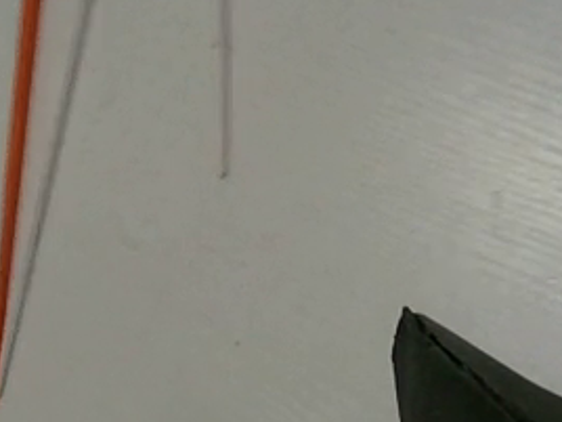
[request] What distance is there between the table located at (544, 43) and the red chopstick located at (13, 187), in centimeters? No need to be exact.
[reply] roughly 22cm
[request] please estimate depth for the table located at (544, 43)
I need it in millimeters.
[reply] roughly 268mm
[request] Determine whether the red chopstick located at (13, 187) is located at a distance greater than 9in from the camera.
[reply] yes
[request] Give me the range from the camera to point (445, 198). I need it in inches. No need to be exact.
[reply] roughly 11in
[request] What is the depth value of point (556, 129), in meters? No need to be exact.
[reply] roughly 0.26m
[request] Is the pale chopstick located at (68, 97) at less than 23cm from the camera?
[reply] no
